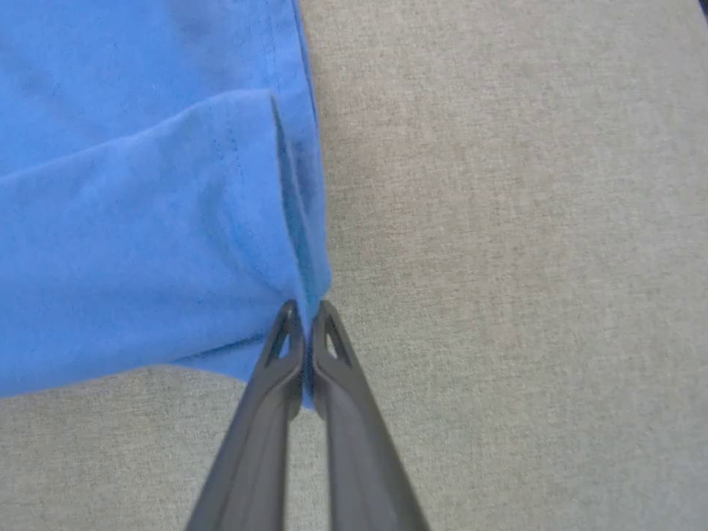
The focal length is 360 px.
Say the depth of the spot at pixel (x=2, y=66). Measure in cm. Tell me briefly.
Approximately 14.4cm.
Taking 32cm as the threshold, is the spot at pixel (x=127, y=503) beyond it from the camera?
No
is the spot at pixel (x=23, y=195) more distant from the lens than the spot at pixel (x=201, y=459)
No
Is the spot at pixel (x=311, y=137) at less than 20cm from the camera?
Yes
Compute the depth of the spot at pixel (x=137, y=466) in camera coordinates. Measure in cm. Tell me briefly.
Looks like 14.8cm.
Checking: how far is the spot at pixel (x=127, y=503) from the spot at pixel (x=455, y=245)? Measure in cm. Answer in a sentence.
That's roughly 18.5cm.
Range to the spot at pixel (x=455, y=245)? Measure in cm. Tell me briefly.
Looks like 17.0cm.
